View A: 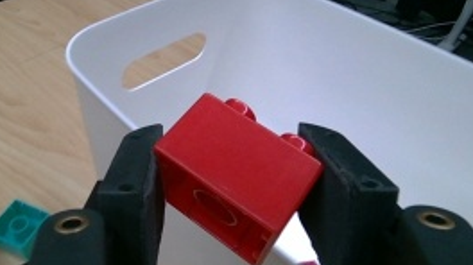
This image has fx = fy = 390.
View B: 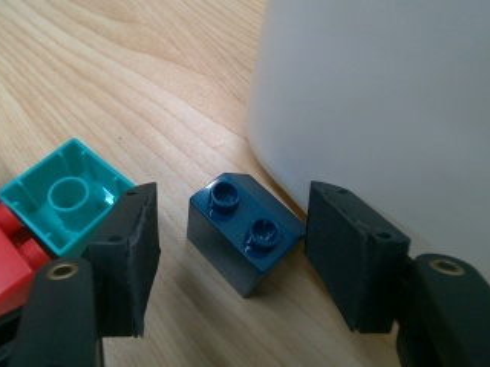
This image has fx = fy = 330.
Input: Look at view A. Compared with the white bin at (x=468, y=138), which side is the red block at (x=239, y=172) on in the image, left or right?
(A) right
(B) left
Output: (B) left
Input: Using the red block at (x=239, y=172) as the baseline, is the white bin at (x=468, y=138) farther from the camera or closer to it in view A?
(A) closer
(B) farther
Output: (B) farther
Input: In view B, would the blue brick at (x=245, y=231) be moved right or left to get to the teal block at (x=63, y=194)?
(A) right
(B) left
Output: (B) left
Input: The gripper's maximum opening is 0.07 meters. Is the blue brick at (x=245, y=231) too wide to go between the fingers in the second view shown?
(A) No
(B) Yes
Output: (A) No
